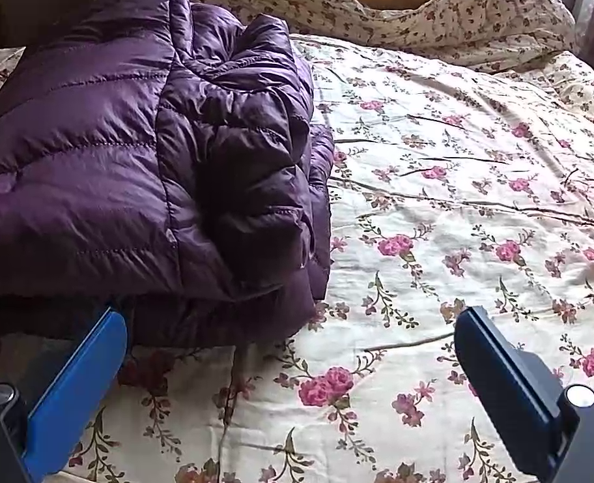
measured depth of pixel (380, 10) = 37.0 inches.
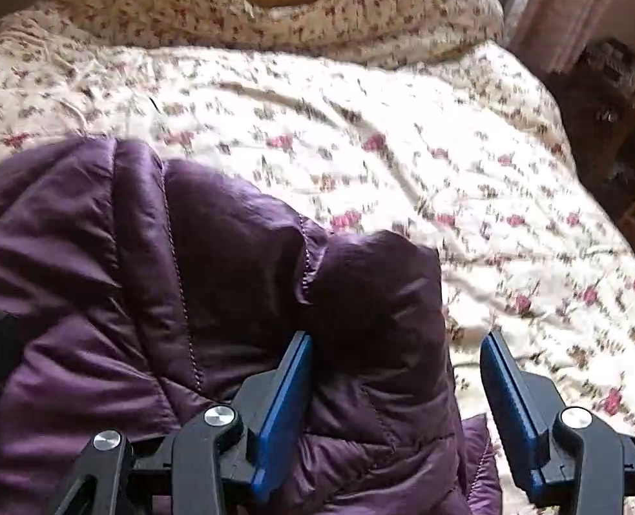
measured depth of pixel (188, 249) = 4.8 inches.
